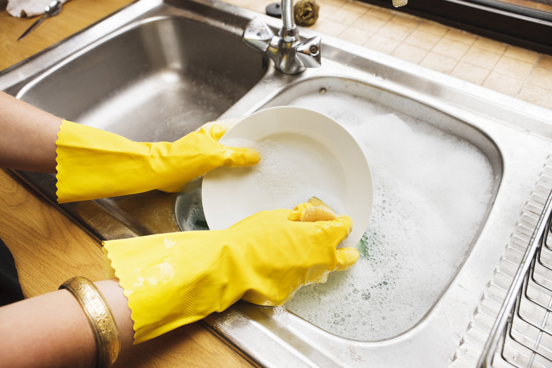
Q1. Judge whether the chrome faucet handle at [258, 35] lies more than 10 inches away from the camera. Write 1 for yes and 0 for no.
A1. 1

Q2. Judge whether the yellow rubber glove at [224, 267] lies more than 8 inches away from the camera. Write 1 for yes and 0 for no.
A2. 1

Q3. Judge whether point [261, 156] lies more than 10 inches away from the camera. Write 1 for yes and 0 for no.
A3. 1

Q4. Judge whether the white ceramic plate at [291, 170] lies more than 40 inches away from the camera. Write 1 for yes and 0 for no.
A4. 0

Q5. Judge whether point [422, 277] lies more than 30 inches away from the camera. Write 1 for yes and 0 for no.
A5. 0

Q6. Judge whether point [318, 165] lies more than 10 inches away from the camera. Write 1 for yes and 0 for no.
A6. 1

